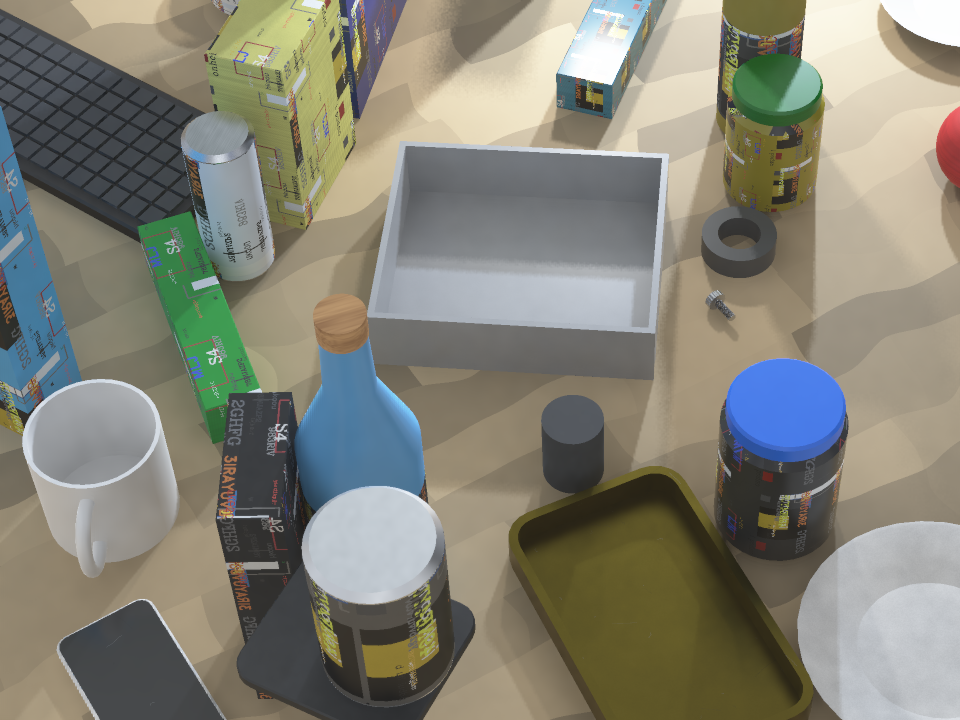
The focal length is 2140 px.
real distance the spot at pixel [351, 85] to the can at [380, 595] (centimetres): 70
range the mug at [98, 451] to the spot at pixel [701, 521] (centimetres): 42
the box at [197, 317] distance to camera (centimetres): 154
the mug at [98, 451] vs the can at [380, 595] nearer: can
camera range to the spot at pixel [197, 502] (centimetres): 148
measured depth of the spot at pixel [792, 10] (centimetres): 158
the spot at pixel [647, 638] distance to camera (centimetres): 139
